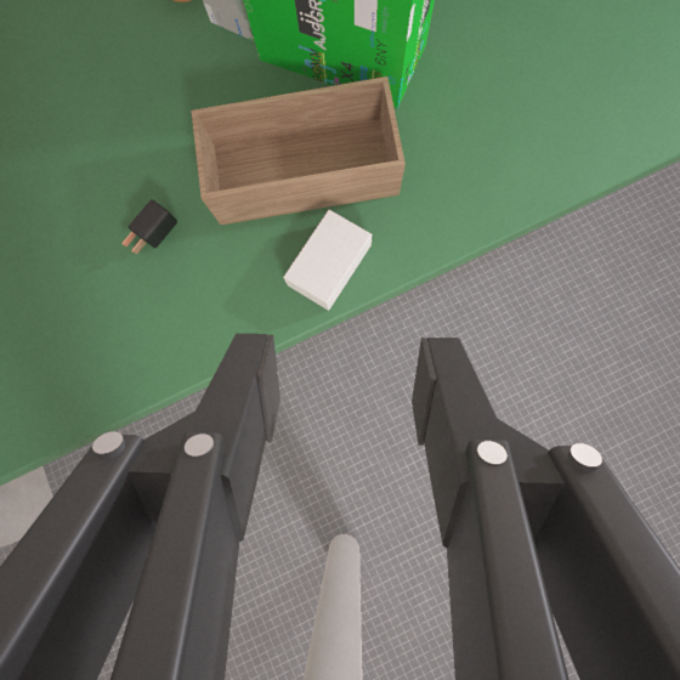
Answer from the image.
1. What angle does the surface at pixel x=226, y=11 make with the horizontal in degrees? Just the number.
90
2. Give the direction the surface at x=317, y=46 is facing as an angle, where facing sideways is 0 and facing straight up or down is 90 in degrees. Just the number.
0
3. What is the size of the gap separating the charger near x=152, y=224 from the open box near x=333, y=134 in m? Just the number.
0.043
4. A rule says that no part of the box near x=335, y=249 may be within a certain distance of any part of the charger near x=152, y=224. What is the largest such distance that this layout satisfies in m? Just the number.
0.133
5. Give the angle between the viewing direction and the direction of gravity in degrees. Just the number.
9
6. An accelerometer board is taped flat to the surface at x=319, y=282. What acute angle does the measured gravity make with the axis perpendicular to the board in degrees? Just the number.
0
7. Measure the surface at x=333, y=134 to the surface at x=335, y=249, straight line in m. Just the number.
0.137
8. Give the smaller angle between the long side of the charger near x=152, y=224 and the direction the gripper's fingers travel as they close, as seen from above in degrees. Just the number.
55
